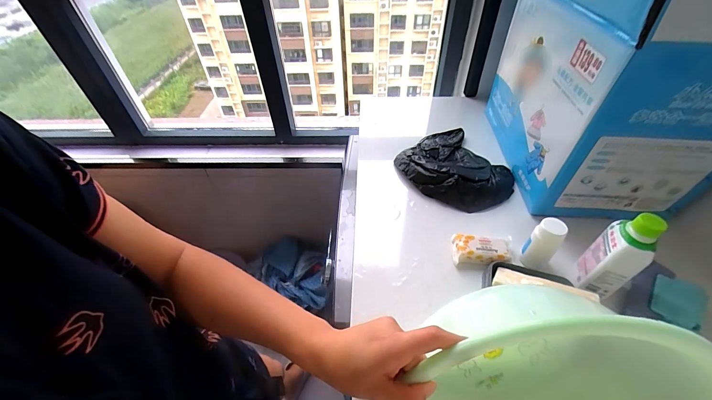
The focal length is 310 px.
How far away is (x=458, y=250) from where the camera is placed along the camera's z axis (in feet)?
1.707

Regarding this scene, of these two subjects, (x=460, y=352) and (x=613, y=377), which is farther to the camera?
(x=613, y=377)

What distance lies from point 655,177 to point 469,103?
50.5 cm

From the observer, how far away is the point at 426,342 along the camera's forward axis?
0.253 meters

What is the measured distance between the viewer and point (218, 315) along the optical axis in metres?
0.321

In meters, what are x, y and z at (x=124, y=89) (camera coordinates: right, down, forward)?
(-0.795, -0.381, 1.052)

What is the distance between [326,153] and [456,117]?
0.461m

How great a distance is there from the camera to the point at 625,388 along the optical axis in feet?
1.159

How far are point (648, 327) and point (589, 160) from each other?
0.326 meters

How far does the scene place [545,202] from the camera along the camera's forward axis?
55.4 cm

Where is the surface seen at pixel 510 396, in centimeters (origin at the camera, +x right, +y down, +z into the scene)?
(21.3, 27.1, 42.2)

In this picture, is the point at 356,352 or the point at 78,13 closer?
the point at 356,352

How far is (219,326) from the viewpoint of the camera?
0.326 meters

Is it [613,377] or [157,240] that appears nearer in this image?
[157,240]

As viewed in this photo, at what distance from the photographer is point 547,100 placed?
0.538 meters

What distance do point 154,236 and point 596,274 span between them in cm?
57.5

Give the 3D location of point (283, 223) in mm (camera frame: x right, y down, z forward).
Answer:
(-318, 101, 1332)

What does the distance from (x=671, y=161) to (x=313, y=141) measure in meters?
0.923

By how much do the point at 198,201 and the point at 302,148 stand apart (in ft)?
1.717

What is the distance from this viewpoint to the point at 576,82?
18.42 inches

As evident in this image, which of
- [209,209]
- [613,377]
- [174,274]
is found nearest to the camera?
[174,274]

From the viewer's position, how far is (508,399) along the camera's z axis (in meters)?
0.422

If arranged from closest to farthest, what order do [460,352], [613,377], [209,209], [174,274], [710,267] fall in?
[460,352]
[174,274]
[613,377]
[710,267]
[209,209]
